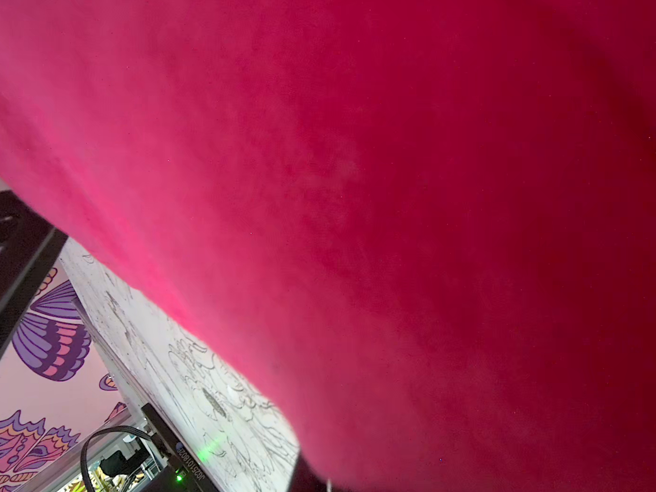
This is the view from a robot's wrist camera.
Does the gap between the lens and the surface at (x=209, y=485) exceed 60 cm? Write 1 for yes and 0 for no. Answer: 0
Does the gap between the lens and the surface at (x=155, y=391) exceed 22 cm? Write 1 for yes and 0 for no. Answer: 1
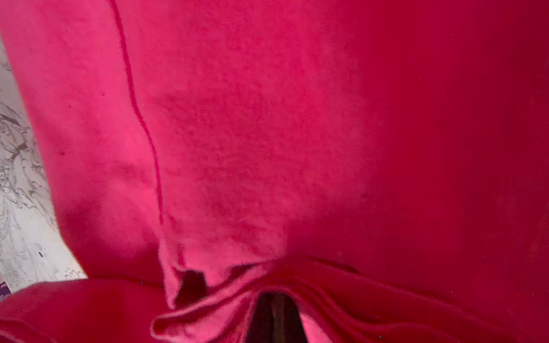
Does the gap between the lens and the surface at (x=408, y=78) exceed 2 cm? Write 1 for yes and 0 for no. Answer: 1
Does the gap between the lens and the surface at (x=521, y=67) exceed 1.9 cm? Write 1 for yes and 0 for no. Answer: 1
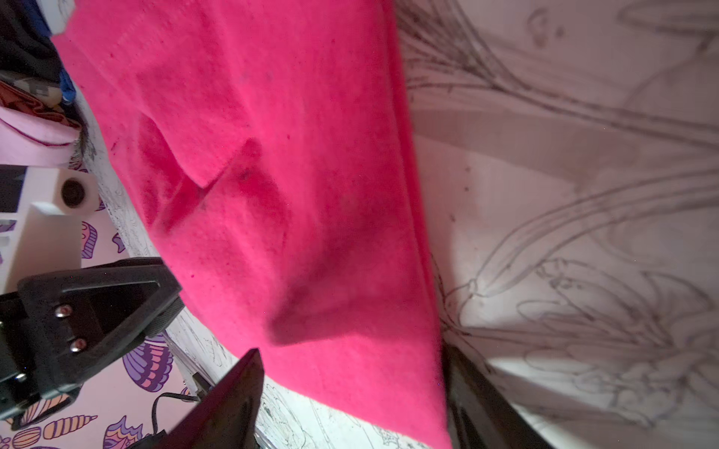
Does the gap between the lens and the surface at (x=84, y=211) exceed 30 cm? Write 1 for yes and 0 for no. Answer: 0
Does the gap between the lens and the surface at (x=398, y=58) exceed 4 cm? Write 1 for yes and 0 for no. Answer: 1
